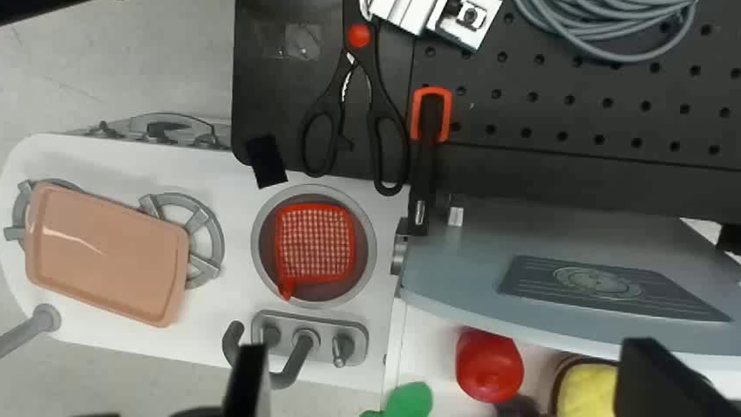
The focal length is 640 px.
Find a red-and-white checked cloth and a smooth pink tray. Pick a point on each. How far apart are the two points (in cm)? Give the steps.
Red-and-white checked cloth: at (316, 243), depth ≈ 85.0 cm
Smooth pink tray: at (110, 256), depth ≈ 85.3 cm
Gap in the image plane ≈ 27.6 cm
Depth gap = 85.3 − 85.0 = 0.3 cm
Total distance = √(gap in the image plane² + depth gap²) = √(27.6² + 0.3²) = 27.6 cm
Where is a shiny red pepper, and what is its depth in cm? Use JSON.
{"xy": [489, 364], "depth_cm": 36.6}
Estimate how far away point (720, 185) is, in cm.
46.1
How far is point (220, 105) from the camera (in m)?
1.241
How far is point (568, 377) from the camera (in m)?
0.370
